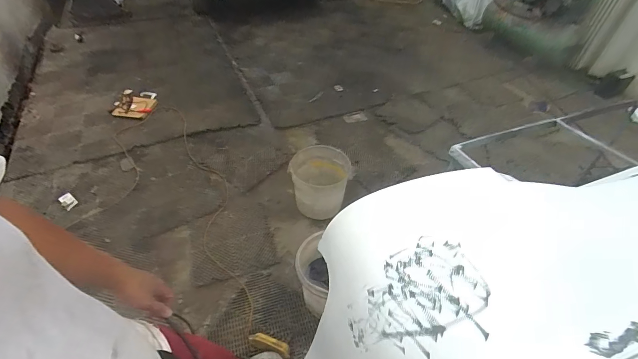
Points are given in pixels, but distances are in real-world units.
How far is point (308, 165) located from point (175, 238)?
0.819 m

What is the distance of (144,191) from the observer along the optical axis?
1.861 metres

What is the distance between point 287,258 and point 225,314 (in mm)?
375

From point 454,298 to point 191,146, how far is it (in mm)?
1989

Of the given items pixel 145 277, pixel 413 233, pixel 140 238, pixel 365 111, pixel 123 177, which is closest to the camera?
pixel 145 277

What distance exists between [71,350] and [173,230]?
1548mm

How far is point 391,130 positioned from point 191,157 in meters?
1.382

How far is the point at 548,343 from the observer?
408 millimetres

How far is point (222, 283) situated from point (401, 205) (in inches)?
44.64

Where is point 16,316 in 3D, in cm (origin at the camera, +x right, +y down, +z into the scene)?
(-21.3, 9.7, 22.2)

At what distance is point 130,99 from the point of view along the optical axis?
2386mm

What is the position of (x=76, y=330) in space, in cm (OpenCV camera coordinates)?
(-21.1, 13.1, 27.4)

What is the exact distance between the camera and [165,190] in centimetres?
188.2

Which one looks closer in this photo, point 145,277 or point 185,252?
point 145,277

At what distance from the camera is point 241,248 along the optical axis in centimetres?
162.4

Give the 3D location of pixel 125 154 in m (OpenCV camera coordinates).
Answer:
(-1.237, -0.158, 2.019)

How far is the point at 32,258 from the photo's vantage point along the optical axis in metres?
0.255

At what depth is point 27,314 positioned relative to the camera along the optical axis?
0.760 ft

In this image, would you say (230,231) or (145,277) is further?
(230,231)

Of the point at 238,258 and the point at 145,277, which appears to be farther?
the point at 238,258

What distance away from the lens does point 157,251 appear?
1.616 m

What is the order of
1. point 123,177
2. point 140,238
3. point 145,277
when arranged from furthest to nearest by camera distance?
point 123,177
point 140,238
point 145,277

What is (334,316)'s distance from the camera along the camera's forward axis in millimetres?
723
